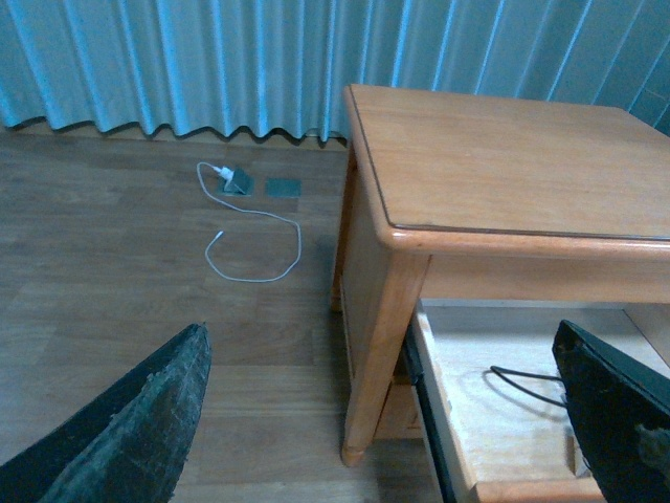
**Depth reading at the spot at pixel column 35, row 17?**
It's roughly 51.8 inches from the lens.

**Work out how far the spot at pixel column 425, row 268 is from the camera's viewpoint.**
About 15.8 inches.

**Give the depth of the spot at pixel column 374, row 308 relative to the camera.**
Depth: 18.5 inches.

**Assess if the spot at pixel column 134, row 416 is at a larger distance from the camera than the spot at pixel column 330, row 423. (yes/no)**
no

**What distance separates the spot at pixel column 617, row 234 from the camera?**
Its depth is about 15.6 inches.

